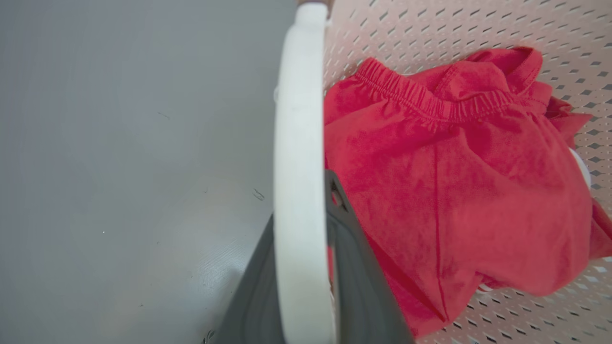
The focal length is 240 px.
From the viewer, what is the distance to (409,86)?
15.6 cm

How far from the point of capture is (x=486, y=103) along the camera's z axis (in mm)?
150

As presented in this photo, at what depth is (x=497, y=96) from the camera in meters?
0.150

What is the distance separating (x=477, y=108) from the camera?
0.151 m

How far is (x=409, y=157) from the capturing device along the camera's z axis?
0.496ft

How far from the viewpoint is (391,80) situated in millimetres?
159

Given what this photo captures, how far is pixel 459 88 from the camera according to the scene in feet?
0.523

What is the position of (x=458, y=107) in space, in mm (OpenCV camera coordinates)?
(103, -38, 155)

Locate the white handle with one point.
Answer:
(301, 143)

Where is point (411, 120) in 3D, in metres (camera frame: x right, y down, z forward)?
(0.072, -0.030, 0.158)

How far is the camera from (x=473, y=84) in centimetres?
15.8
